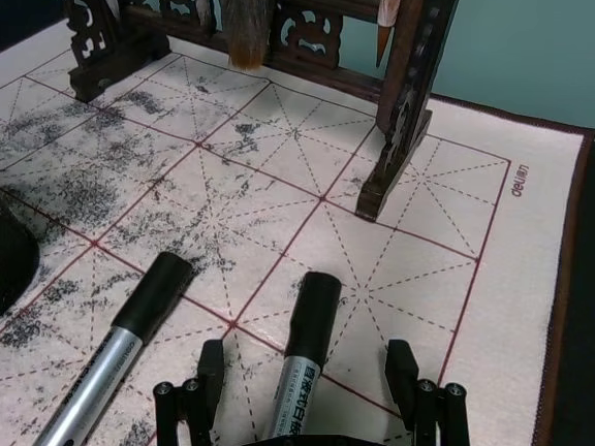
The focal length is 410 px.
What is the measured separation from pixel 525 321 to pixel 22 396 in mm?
244

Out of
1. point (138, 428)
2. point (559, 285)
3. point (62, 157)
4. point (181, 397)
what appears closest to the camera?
point (181, 397)

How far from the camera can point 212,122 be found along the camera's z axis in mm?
311

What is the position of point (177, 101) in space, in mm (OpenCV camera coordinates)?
(-98, -99, 327)

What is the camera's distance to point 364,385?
0.611 feet

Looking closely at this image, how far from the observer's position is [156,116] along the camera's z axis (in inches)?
12.37

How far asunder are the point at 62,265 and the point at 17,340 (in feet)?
0.147

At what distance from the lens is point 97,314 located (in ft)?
0.678

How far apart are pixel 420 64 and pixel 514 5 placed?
0.135 m

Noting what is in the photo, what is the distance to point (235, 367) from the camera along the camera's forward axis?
0.627ft

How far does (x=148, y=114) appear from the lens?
316mm

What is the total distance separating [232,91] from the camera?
0.339 m

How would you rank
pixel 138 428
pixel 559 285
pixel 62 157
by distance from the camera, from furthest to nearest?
pixel 62 157, pixel 559 285, pixel 138 428

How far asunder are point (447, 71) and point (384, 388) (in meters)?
0.257

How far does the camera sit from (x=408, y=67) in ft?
0.684

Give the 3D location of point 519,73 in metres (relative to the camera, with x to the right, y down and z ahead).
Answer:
(0.166, -0.112, 0.307)

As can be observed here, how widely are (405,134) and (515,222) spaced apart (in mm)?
87

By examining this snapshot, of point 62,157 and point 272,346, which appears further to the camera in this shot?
point 62,157

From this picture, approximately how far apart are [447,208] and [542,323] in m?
0.084

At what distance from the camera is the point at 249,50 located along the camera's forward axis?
9.55 inches

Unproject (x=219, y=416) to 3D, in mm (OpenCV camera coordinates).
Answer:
(-34, 85, 177)

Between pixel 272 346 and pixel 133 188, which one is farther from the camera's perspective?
pixel 133 188

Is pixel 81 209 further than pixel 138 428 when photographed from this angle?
Yes
